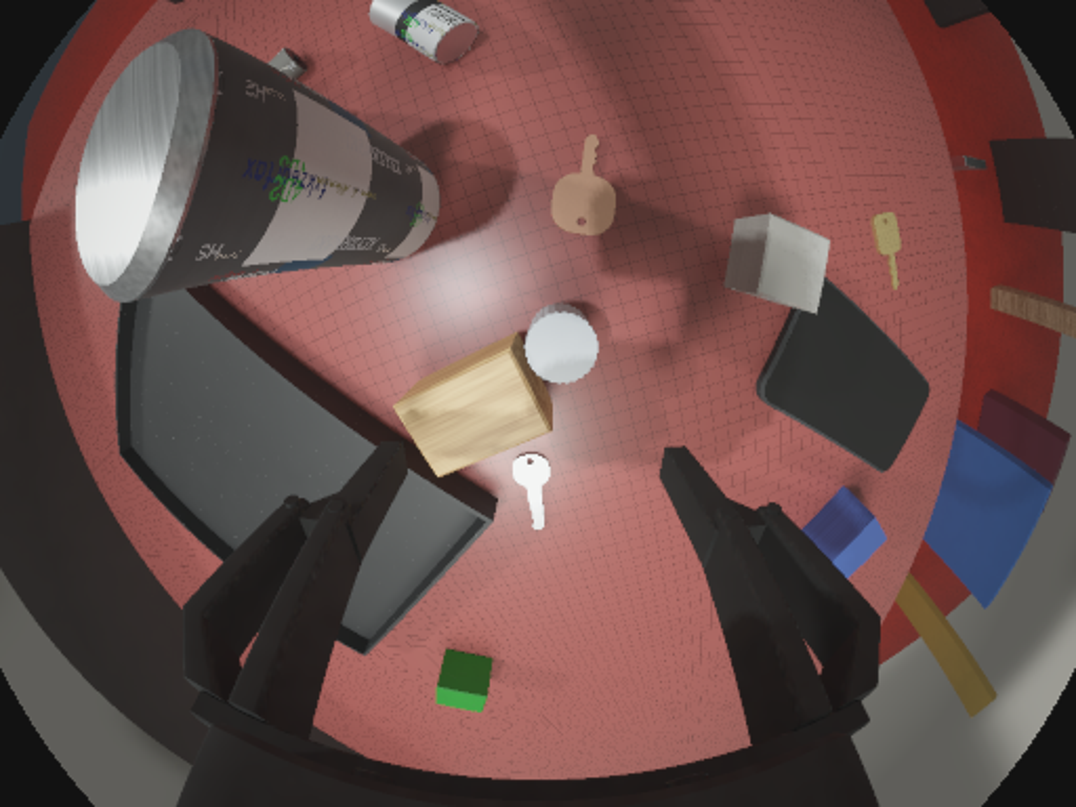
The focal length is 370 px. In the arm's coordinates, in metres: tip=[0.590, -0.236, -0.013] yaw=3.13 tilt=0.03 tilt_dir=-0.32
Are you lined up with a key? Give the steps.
Key: pixel (532, 482)
Spot straight below the gripper: (535, 437)
Offset right in the image ~ -0.003 m
Offset up in the image ~ -0.042 m
Image right, in the arm's axes = (cos(yaw), sin(yaw)) = (cos(3.13), sin(3.13)) = (-1.000, 0.012)
Image up, in the arm's axes = (-sin(yaw), cos(yaw)) = (-0.012, -1.000)
Move = offset right * image right + offset up * image up = -0.003 * (-1.000, 0.012) + (-0.042) * (-0.012, -1.000) = (0.004, 0.042) m
Goal = tip + move = (0.590, -0.236) + (0.004, 0.042) = (0.594, -0.194) m
Distance to move = sqrt(0.004**2 + 0.042**2) = 0.042 m
Lined up (within 0.02 m)? 0.042 >= 0.02, so no
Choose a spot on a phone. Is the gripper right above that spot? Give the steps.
Phone: pixel (843, 379)
Spot straight below the gripper: (535, 437)
Offset right in the image ~ 0.172 m
Offset up in the image ~ 0.025 m
Image right, in the arm's axes = (cos(yaw), sin(yaw)) = (cos(3.13), sin(3.13)) = (-1.000, 0.012)
Image up, in the arm's axes = (-sin(yaw), cos(yaw)) = (-0.012, -1.000)
Move = offset right * image right + offset up * image up = 0.172 * (-1.000, 0.012) + 0.025 * (-0.012, -1.000) = (-0.172, -0.023) m
Goal = tip + move = (0.590, -0.236) + (-0.172, -0.023) = (0.418, -0.259) m
Distance to move = sqrt((-0.172)**2 + (-0.023)**2) = 0.174 m
Lined up (within 0.02 m)? 0.174 >= 0.02, so no
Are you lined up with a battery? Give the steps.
Battery: pixel (427, 28)
Spot straight below the gripper: (535, 437)
Offset right in the image ~ -0.050 m
Offset up in the image ~ 0.176 m
Image right, in the arm's axes = (cos(yaw), sin(yaw)) = (cos(3.13), sin(3.13)) = (-1.000, 0.012)
Image up, in the arm's axes = (-sin(yaw), cos(yaw)) = (-0.012, -1.000)
Move = offset right * image right + offset up * image up = -0.050 * (-1.000, 0.012) + 0.176 * (-0.012, -1.000) = (0.048, -0.177) m
Goal = tip + move = (0.590, -0.236) + (0.048, -0.177) = (0.638, -0.413) m
Distance to move = sqrt(0.048**2 + (-0.177)**2) = 0.183 m
Lined up (within 0.02 m)? 0.183 >= 0.02, so no
